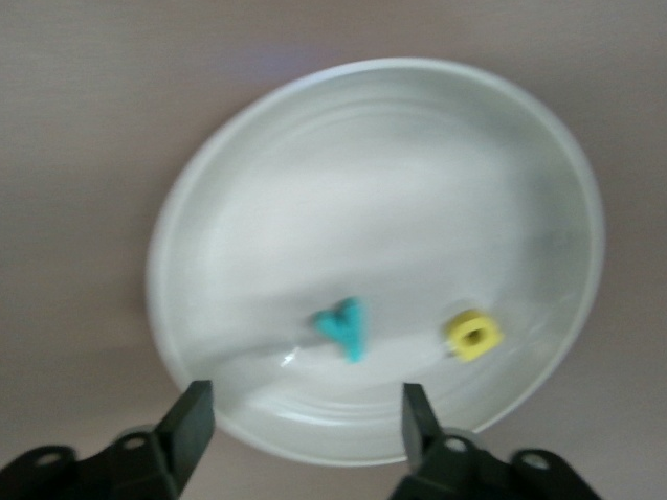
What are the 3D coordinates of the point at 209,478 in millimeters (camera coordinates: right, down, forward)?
(-74, 136, 239)

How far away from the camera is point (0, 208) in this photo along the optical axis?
16.8cm

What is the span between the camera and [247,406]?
201mm

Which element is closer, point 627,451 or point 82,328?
point 82,328

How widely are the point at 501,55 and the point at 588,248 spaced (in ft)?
0.312

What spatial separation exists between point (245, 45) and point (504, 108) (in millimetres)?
103

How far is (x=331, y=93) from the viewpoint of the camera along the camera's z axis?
150mm

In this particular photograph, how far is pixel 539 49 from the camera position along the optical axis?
171 millimetres

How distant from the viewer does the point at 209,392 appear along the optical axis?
0.495ft

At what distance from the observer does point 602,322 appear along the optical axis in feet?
0.763

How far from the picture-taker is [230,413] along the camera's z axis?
7.68 inches

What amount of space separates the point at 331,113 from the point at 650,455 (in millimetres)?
328

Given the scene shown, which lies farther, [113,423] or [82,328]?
[113,423]

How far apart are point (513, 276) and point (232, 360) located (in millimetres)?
146

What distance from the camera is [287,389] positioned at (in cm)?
21.1

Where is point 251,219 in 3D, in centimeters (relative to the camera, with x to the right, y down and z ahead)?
(-3.5, -1.3, 17.5)

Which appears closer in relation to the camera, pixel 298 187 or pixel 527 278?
pixel 298 187

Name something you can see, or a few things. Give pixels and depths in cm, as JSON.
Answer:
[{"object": "beige plate", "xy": [313, 157], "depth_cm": 17.0}]
